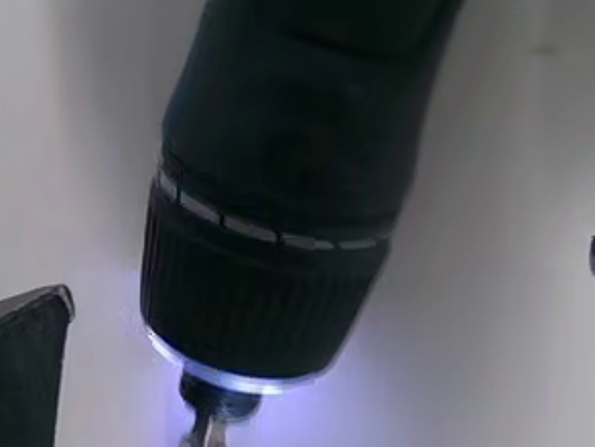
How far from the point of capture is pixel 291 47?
106 mm

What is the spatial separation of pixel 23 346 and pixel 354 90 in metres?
0.053

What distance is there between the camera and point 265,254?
4.60 inches

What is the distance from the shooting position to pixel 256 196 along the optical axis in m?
0.115

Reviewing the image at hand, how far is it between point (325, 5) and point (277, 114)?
0.053 ft

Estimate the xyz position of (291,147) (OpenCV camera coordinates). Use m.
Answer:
(-0.001, -0.011, 0.111)

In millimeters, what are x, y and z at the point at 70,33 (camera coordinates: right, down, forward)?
(-46, -38, 157)

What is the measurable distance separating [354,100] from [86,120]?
75 mm

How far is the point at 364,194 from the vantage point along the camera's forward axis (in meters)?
0.116

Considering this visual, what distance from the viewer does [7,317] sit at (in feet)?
0.284

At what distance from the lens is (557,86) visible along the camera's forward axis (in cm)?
13.9

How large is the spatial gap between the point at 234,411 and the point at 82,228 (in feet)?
0.180

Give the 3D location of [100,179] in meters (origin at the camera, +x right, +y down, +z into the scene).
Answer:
(-0.042, -0.009, 0.166)

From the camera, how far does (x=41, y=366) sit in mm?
97

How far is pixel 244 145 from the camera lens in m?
0.113

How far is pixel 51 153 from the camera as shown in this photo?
16.7 centimetres

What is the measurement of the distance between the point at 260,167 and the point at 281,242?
12 millimetres

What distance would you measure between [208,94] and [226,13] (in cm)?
1.2
